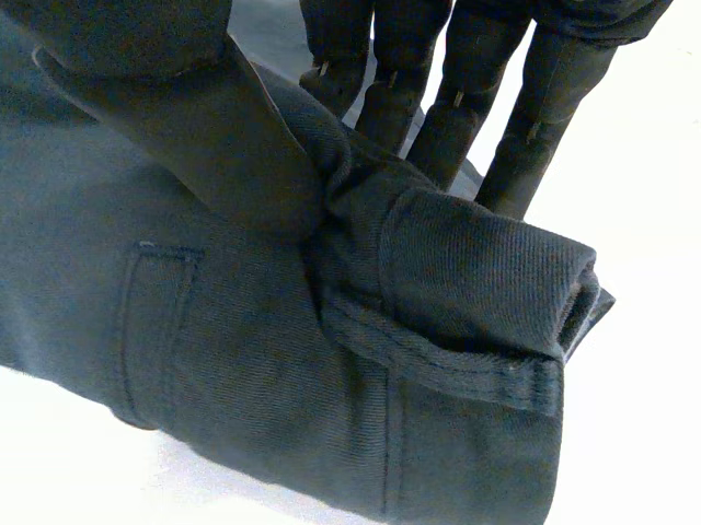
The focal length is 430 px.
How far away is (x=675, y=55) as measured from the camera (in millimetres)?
548

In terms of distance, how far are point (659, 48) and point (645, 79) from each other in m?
0.037

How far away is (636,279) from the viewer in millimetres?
481

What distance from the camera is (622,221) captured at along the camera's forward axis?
0.617m

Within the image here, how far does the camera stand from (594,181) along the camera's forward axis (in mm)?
636

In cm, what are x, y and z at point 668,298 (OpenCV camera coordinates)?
(37.0, 4.5, 49.1)

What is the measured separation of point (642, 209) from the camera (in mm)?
601

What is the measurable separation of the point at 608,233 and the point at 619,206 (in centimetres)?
9.4

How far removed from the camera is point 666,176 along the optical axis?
0.575m

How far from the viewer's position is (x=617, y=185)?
0.617m

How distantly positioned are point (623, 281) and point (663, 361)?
11.0 centimetres

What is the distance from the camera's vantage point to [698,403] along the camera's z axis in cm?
34.2

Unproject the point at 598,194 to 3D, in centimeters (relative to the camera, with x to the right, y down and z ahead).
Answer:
(37.2, -9.6, 63.3)

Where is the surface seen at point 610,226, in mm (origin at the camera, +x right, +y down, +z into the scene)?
(361, -44, 587)

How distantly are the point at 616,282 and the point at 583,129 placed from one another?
0.300m

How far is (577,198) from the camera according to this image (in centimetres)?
60.5
